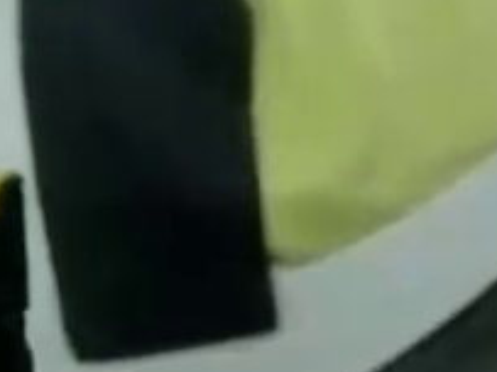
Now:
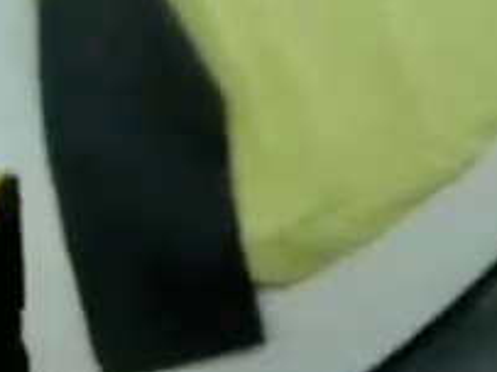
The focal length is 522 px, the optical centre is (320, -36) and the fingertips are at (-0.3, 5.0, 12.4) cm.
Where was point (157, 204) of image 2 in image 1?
[158, 142]
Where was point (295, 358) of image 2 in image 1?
[307, 348]
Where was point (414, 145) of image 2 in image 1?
[464, 97]
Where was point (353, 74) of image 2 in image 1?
[403, 0]
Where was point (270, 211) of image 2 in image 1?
[295, 166]
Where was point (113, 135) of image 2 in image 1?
[110, 42]
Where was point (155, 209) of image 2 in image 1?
[155, 148]
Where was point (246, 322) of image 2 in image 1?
[257, 302]
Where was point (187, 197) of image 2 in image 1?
[198, 138]
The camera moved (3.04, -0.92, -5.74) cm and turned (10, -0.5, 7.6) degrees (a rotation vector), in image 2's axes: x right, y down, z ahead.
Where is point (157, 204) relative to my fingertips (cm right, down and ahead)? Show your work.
Match in image 1: (158, 142)
Lens distortion: too large to triangulate
Estimated depth: about 24.1 cm
Right of the camera: about -8.4 cm
Down from the camera: about 12.5 cm
From the fingertips = (right, down, depth) - fingertips = (-8.4, 12.5, 24.1) - (-0.3, 5.0, 12.4) = (-8.1, 7.5, 11.7) cm
Between the fingers? no
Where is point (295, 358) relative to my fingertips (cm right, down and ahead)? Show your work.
Match in image 1: (307, 348)
Lens distortion: too large to triangulate
Estimated depth: about 20.2 cm
Right of the camera: about -1.3 cm
Down from the camera: about 19.4 cm
From the fingertips = (right, down, depth) - fingertips = (-1.3, 19.4, 20.2) - (-0.3, 5.0, 12.4) = (-1.0, 14.4, 7.8) cm
Between the fingers? no
